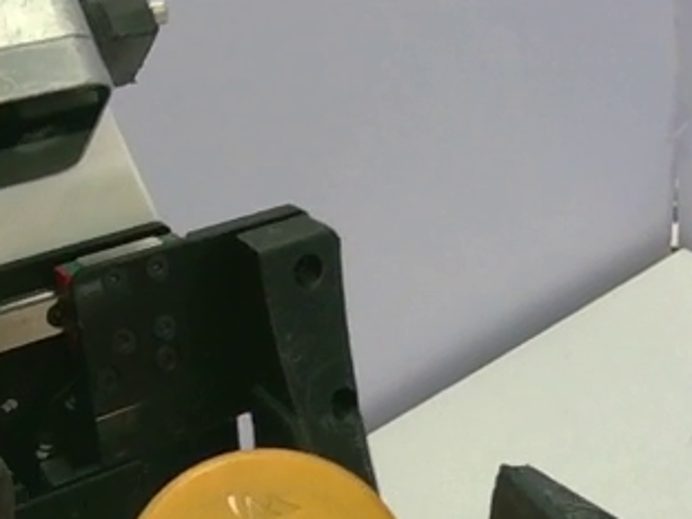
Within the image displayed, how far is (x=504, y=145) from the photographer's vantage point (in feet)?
2.794

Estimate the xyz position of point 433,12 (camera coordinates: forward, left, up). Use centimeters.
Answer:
(75.8, -6.4, 18.5)

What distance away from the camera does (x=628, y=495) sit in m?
0.774

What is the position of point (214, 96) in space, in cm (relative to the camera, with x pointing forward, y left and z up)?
(68.4, 9.4, 11.3)

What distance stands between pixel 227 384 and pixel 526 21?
64.9cm

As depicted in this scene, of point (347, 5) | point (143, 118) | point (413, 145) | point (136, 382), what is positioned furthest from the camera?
point (413, 145)

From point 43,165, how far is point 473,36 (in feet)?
2.072

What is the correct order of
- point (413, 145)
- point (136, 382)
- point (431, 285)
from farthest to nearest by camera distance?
point (431, 285)
point (413, 145)
point (136, 382)

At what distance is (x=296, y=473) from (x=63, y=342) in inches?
3.77

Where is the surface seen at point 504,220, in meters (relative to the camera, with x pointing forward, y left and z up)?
(0.887, -0.140, 0.033)

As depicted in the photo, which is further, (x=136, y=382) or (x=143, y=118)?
(x=143, y=118)

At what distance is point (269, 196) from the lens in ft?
2.432

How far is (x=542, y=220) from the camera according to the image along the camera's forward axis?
91.3 centimetres

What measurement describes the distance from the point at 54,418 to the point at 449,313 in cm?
70.2

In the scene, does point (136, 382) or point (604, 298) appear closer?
point (136, 382)

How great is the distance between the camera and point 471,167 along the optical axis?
0.839 metres

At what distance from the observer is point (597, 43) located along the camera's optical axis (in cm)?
86.1

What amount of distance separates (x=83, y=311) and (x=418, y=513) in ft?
2.111

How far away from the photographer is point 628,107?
0.913m

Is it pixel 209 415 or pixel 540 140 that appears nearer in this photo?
pixel 209 415

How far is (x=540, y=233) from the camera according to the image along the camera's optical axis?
91.8 cm

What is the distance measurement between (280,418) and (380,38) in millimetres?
563

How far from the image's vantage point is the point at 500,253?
897 mm
